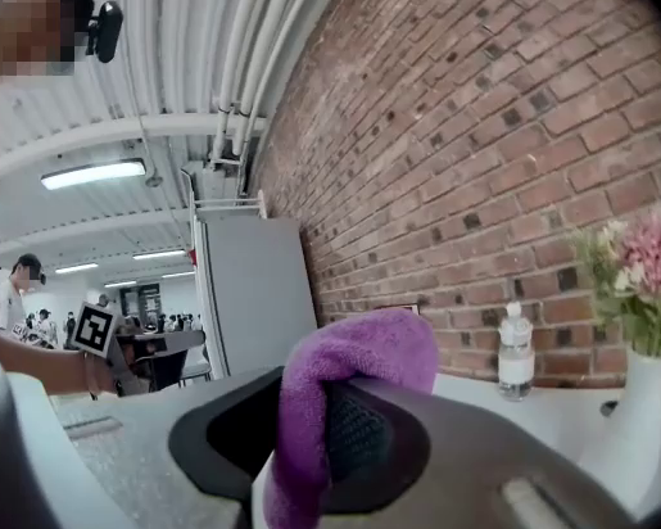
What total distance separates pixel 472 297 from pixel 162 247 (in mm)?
4925

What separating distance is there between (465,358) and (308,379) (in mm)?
582

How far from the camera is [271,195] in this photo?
1580mm

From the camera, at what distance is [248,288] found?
2.813 feet

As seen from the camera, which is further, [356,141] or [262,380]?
[356,141]

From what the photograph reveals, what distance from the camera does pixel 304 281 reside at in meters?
1.027

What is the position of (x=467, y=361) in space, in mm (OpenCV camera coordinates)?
(384, 259, 452)

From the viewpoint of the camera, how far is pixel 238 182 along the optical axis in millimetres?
2008

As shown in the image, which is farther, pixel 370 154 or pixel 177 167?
pixel 177 167

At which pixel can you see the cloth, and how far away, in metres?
(342,366), 0.081 metres

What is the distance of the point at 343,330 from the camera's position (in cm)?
9.6

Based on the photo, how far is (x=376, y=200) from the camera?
681mm

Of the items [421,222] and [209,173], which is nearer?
[421,222]

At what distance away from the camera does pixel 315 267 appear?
3.609 feet

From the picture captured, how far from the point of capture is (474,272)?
0.441 meters

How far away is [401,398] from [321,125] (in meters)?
1.102

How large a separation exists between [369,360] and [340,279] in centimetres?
83.5

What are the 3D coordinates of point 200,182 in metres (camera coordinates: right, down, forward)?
(-1.518, -0.998, 1.921)
